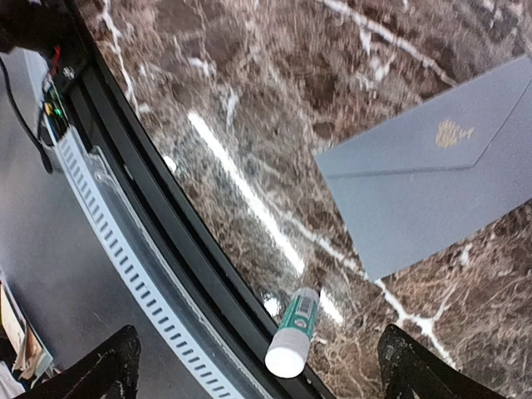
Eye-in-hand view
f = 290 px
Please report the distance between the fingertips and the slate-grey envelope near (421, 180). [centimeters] 16.8
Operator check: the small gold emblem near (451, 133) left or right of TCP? right
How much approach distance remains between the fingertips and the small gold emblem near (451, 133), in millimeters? 120
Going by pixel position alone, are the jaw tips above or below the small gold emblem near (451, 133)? below
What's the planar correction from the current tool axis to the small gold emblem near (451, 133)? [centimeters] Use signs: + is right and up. 14.5, 5.6
